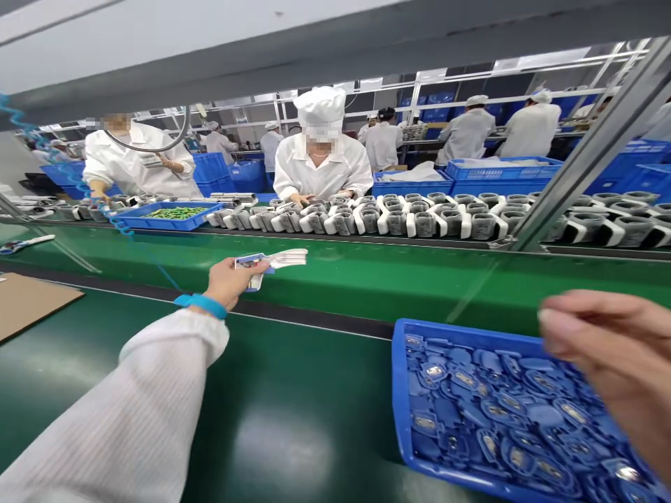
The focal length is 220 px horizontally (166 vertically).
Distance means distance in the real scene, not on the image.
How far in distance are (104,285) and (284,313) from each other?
0.522 metres

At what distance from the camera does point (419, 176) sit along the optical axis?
5.880 ft

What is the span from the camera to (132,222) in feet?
2.472

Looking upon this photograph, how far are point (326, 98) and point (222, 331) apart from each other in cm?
89.8

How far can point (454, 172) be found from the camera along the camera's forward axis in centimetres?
175.3

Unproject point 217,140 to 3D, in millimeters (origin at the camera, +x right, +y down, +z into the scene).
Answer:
(-1826, -2280, 3093)

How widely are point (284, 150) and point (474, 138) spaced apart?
9.130ft

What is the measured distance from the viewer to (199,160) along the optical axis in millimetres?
1889

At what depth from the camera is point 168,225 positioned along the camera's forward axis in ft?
2.390

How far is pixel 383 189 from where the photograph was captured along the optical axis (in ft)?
5.754

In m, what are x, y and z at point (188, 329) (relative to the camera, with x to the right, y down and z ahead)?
(-0.166, 0.118, 0.227)

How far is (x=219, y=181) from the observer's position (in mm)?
2161

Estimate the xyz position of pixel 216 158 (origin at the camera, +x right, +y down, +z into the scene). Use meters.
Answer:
(-1.269, -1.316, 2.138)

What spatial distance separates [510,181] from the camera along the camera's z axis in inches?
66.86

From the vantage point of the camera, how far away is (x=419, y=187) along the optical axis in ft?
5.566
